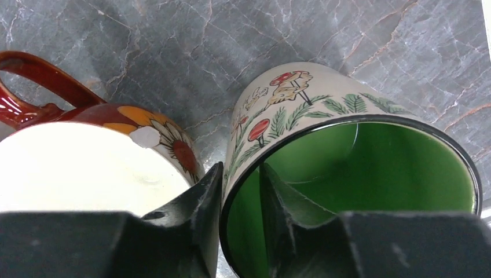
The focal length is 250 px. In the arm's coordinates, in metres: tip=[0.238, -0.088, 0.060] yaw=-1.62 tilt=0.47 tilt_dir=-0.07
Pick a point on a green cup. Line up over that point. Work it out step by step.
Green cup: pixel (355, 156)
Where the gripper would land: (241, 132)
Error right in the picture ≈ 0.086 m
Error up in the picture ≈ -0.012 m
Picture right, in the arm's axes = (cos(yaw), sin(yaw)) = (cos(-1.62), sin(-1.62)) = (-0.049, -0.999)
Picture up, in the arm's axes = (-sin(yaw), cos(yaw)) = (0.999, -0.049)
Move = error right · picture right + error up · picture up = 0.086 · (-0.049, -0.999) + (-0.012) · (0.999, -0.049) = (-0.016, -0.085) m
New position = tip + move = (0.238, -0.088) + (-0.016, -0.085) = (0.222, -0.173) m
Distance to move = √((-0.016)² + (-0.085)²) = 0.086 m
Lined up before moving (within 0.02 m)? 0.086 ≥ 0.02, so no
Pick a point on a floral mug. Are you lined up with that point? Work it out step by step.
Floral mug: pixel (101, 156)
Where the gripper would land: (241, 132)
Error right in the picture ≈ -0.064 m
Error up in the picture ≈ 0.022 m, ignoring height (the point only appears below the landing spot because of the viewpoint)
Picture right, in the arm's axes = (cos(yaw), sin(yaw)) = (cos(-1.62), sin(-1.62)) = (-0.049, -0.999)
Picture up, in the arm's axes = (-sin(yaw), cos(yaw)) = (0.999, -0.049)
Move = error right · picture right + error up · picture up = -0.064 · (-0.049, -0.999) + 0.022 · (0.999, -0.049) = (0.025, 0.063) m
New position = tip + move = (0.238, -0.088) + (0.025, 0.063) = (0.263, -0.025) m
Distance to move = √(0.025² + 0.063²) = 0.068 m
Lined up (within 0.02 m)? 0.068 ≥ 0.02, so no
